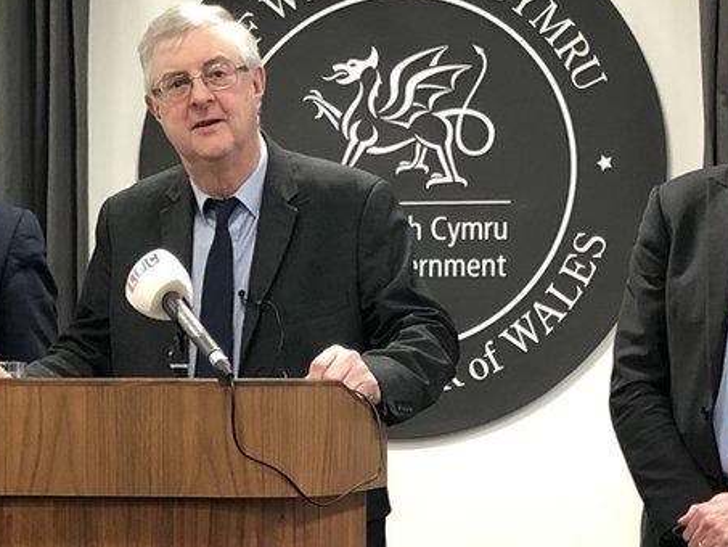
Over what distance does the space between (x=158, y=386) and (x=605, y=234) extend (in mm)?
2282

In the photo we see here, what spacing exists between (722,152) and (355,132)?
2.91 feet

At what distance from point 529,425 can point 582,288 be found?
13.9 inches

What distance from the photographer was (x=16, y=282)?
3.10 meters

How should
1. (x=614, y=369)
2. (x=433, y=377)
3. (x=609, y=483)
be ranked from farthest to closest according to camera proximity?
(x=609, y=483) → (x=614, y=369) → (x=433, y=377)

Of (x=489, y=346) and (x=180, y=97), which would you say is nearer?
(x=180, y=97)

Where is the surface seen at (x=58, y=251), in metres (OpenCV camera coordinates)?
(-0.74, -0.05, 3.93)

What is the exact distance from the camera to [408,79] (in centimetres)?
401

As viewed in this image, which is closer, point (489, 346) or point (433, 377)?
point (433, 377)

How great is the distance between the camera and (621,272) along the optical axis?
3.91 metres

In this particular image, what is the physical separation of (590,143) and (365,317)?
63.6 inches

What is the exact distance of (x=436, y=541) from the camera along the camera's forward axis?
394cm

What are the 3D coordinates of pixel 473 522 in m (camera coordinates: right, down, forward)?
(0.26, 0.60, 3.93)

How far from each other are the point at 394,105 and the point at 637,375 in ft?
5.03

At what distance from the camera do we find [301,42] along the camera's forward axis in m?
4.05

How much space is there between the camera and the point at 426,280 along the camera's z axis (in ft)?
13.1

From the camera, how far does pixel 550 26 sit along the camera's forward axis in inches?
156

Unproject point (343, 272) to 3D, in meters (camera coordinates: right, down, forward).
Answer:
(-0.03, 0.00, 2.45)

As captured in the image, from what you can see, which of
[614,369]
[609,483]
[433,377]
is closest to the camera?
[433,377]

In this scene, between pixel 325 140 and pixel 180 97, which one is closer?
pixel 180 97

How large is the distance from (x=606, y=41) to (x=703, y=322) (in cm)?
150

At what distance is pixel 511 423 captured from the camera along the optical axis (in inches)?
155

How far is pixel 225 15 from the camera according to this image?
96.8 inches
